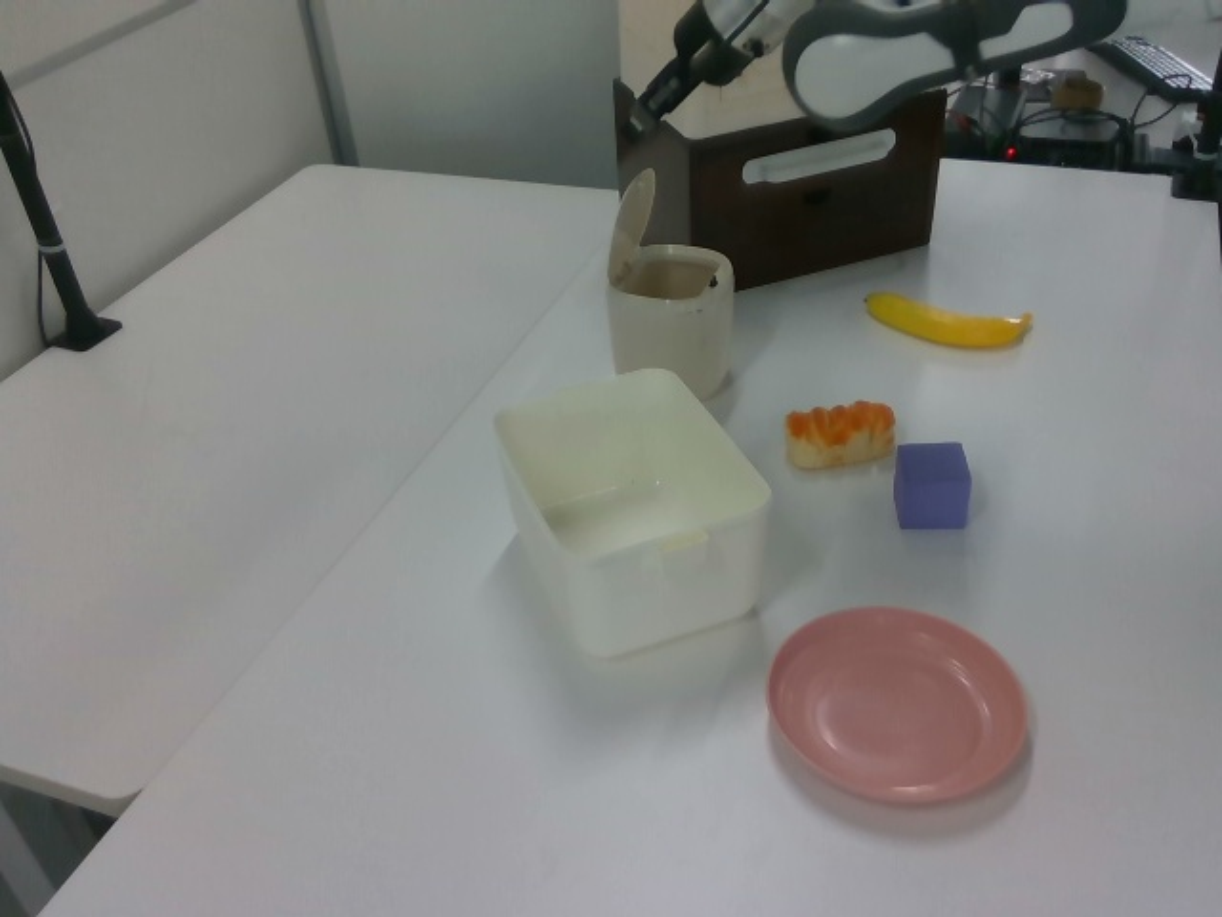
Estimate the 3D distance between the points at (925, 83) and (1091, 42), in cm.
12.0
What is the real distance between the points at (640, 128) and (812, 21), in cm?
29.3
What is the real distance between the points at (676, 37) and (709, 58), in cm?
4.1
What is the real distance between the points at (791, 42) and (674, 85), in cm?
18.1
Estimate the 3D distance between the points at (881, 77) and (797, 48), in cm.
7.2
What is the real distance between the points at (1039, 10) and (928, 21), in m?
0.078
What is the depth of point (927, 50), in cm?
88.8
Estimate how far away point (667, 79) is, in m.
1.094
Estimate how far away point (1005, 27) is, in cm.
85.9
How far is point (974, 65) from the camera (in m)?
0.885
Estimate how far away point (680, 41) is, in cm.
107.4
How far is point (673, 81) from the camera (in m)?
1.097
